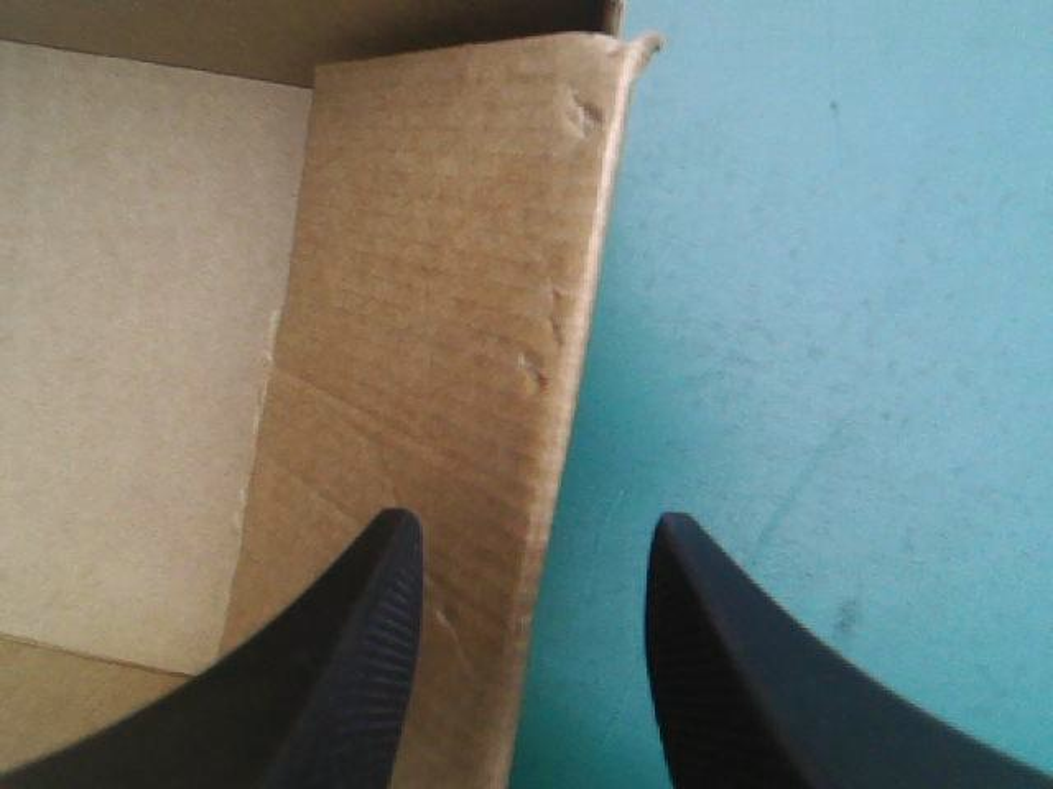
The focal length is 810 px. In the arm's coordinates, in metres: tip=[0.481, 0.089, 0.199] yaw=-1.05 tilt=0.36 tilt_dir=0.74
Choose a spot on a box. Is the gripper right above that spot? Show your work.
Box: at (203, 319)
Spot straight below the gripper: (533, 569)
Offset right in the picture ≈ -0.101 m
Offset up in the picture ≈ 0.039 m
Picture right, in the arm's axes = (cos(yaw), sin(yaw)) = (cos(-1.05), sin(-1.05)) = (0.498, -0.867)
Picture up, in the arm's axes = (-sin(yaw), cos(yaw)) = (0.867, 0.498)
Move = offset right × picture right + offset up × picture up = -0.101 × (0.498, -0.867) + 0.039 × (0.867, 0.498) = (-0.016, 0.107) m
Target = tip + move = (0.481, 0.089) + (-0.016, 0.107) = (0.465, 0.196) m
Length of the move = √((-0.016)² + 0.107²) = 0.108 m
Lined up (within 0.02 m)? 0.108 ≥ 0.02, so no
